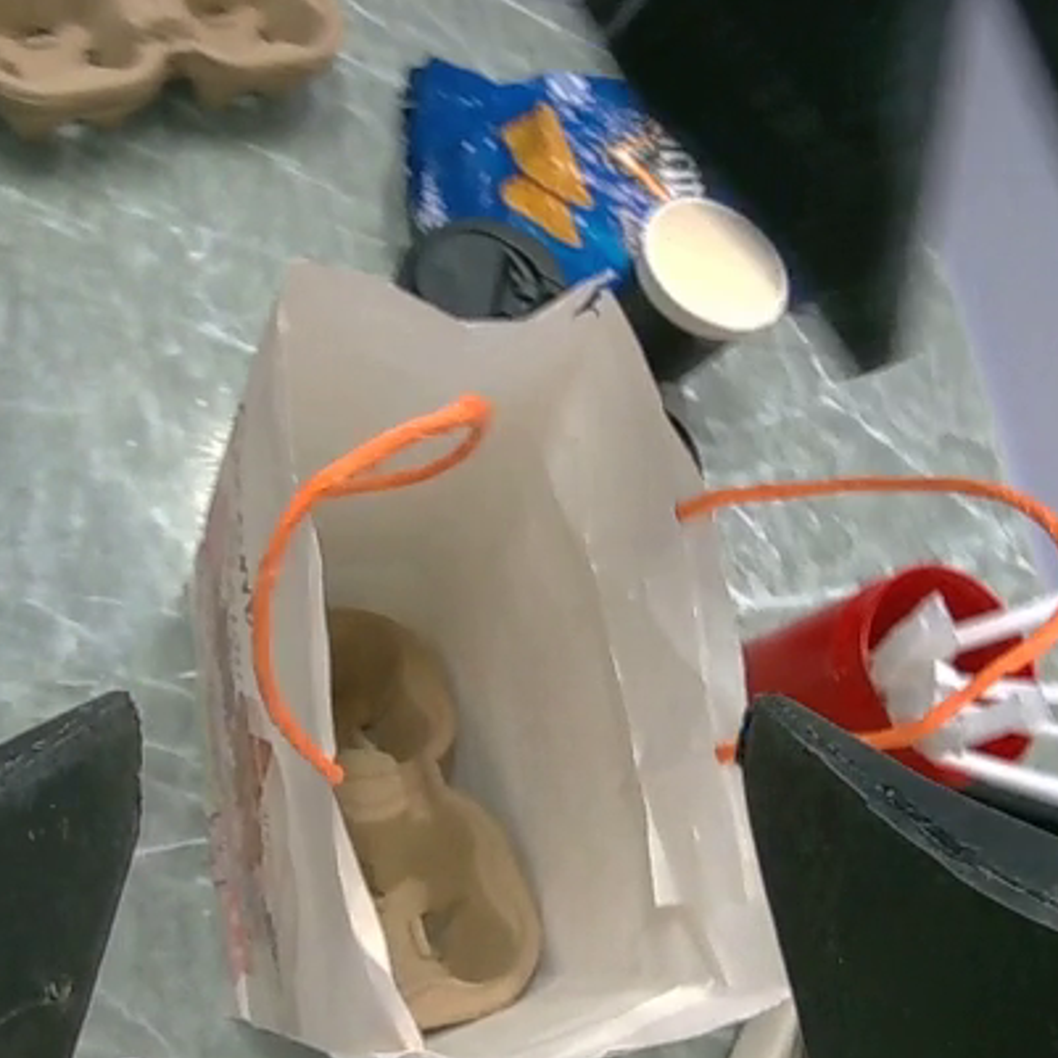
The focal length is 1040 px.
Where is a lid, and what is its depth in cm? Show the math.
Location: (478, 267)
Endpoints: (402, 269), (560, 269)
Span in pixels = 560 − 402 = 158 px
Actual span ≈ 8.1 cm
Depth = focal length × actual span / span in pixels = 1040 × 8.1 / 158 = 53.3 cm
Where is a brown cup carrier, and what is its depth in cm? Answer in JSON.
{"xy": [56, 43], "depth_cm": 57.7}
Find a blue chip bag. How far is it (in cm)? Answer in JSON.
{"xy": [555, 154], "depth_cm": 67.9}
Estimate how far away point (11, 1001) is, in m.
0.108
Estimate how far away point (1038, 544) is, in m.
0.758
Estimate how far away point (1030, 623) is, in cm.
49.4
